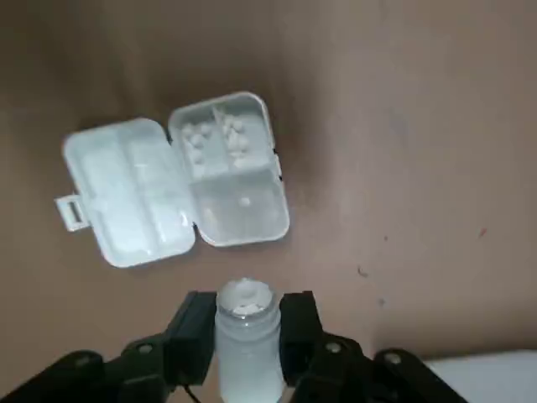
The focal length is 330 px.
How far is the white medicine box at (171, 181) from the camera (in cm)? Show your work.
Real size ≈ 16.5 cm
Edge pixels: (56, 203), (279, 162)
Apparent size = √((279 − 56)² + (203 − 162)²) = 227 px
Depth = focal length × real size ÷ apparent size = 330 × 16.5 ÷ 227 = 24.0 cm
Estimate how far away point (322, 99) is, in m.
0.242
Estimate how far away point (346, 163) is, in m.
0.255
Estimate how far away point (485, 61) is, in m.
0.228
